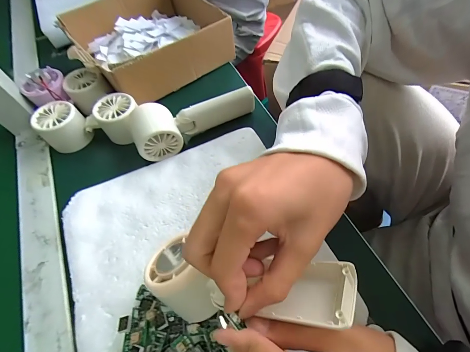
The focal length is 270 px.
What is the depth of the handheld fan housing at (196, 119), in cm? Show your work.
Edges: (131, 129), (254, 109)
Actual span ≈ 16.8 cm
Span in pixels = sqrt((254 - 131)^2 + (129 - 109)^2) = 125 px
Distance = focal length * actual span / span in pixels = 270 * 16.8 / 125 = 36.3 cm
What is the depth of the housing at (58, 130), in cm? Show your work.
Edges: (41, 106), (83, 148)
Actual span ≈ 8.2 cm
Span in pixels = sqrt((83 - 41)^2 + (148 - 106)^2) = 59 px
Distance = focal length * actual span / span in pixels = 270 * 8.2 / 59 = 37.5 cm
